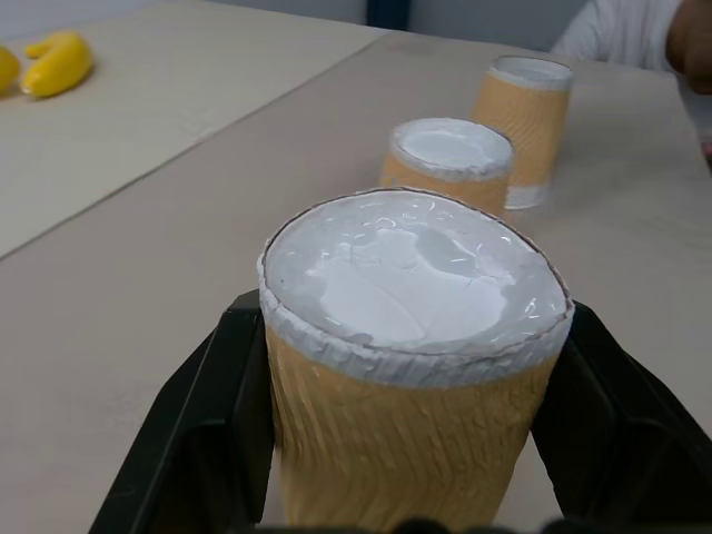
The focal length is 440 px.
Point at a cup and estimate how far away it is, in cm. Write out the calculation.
Location: (418, 317)
Edge pixels: (272, 372), (561, 347)
Apparent size = √((561 - 272)² + (372 - 347)²) = 290 px
Physical size ≈ 4.5 cm
Depth = focal length × physical size / apparent size = 440 × 4.5 / 290 = 6.8 cm
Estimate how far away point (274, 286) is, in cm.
7.0
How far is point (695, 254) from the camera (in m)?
0.268
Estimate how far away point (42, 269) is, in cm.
23.2
